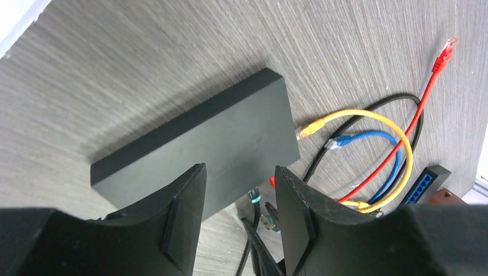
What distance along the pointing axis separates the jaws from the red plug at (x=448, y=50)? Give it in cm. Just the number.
19.1

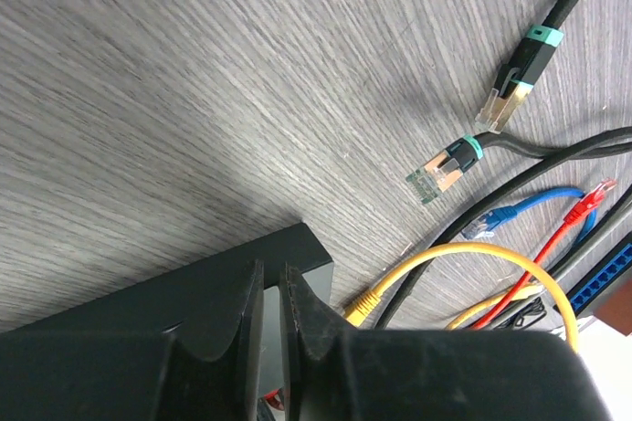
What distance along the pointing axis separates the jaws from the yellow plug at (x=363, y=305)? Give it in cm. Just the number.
3.2

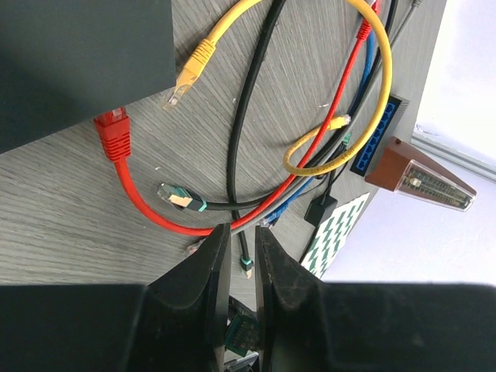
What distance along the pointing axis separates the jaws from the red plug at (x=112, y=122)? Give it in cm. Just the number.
3.6

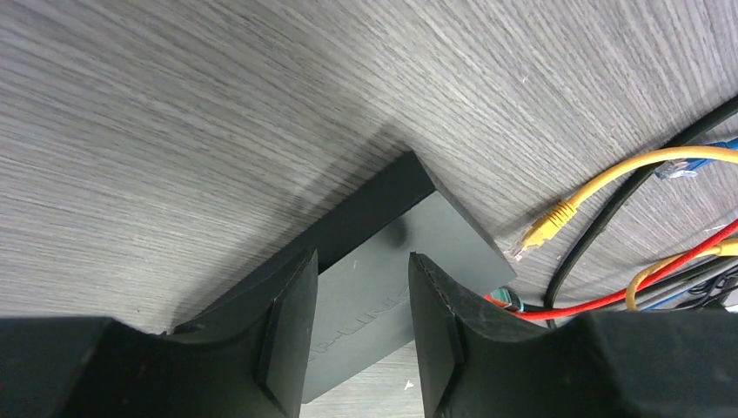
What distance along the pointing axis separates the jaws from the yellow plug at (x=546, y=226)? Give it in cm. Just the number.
4.5

